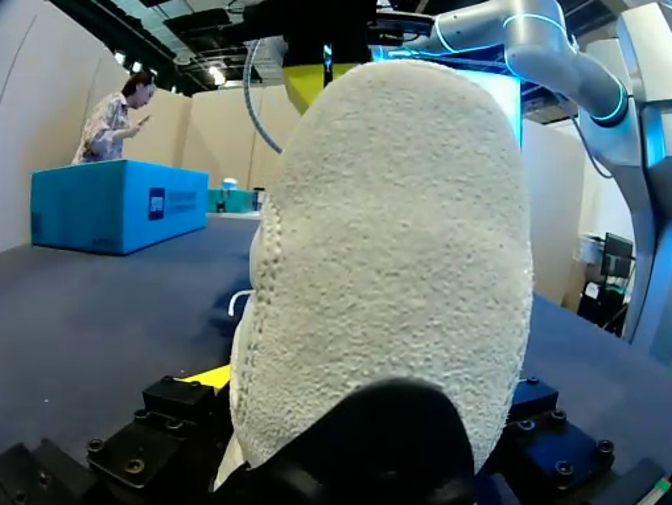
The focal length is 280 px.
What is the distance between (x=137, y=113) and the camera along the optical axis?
179.1cm

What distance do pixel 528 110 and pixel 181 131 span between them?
4.377 m

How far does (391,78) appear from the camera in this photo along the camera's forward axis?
0.176 feet

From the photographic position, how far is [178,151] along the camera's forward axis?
237.3 centimetres

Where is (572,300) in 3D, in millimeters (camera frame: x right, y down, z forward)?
(2412, 479, 2073)

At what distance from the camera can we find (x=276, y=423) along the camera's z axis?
0.165ft

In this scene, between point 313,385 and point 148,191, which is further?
point 148,191

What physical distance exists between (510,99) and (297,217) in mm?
1867

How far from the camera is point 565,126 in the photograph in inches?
98.40

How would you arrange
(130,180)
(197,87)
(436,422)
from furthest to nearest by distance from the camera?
(197,87), (130,180), (436,422)

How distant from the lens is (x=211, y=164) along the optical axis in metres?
2.389

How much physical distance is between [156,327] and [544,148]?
2903 mm

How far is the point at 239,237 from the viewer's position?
0.581 metres

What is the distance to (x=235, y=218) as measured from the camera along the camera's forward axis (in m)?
0.931

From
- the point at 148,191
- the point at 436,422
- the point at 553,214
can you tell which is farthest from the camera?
the point at 553,214

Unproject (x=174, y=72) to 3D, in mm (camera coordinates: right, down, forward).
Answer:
(-3244, -3570, 3993)

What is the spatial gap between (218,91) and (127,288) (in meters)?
2.791

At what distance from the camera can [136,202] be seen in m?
0.349

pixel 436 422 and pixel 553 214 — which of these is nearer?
pixel 436 422

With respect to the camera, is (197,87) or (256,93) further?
(197,87)

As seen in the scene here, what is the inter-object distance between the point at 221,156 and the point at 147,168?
2.286 meters

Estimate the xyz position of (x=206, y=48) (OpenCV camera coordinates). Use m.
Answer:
(-2.477, -3.808, 3.767)

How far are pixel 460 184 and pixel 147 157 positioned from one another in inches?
109.63
